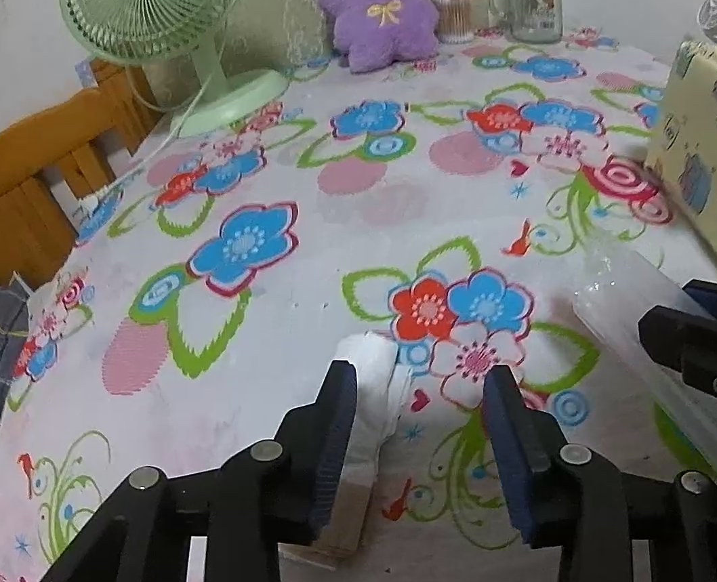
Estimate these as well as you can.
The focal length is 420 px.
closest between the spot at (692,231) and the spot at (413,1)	the spot at (692,231)
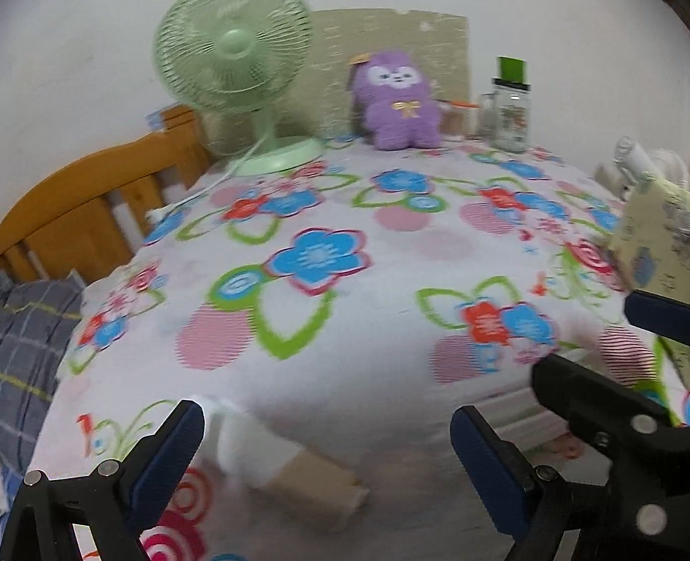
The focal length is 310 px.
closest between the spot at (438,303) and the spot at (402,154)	the spot at (438,303)
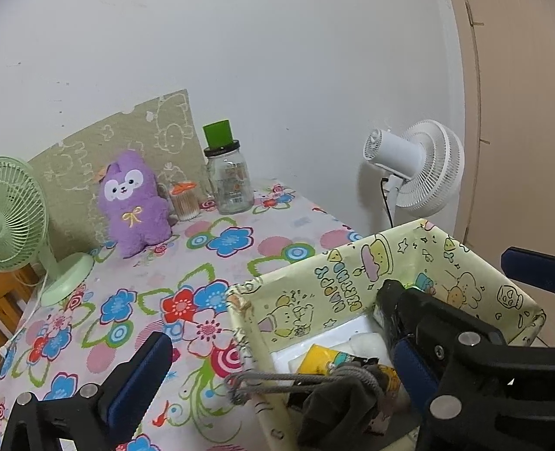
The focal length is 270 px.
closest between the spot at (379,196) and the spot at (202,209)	the spot at (202,209)
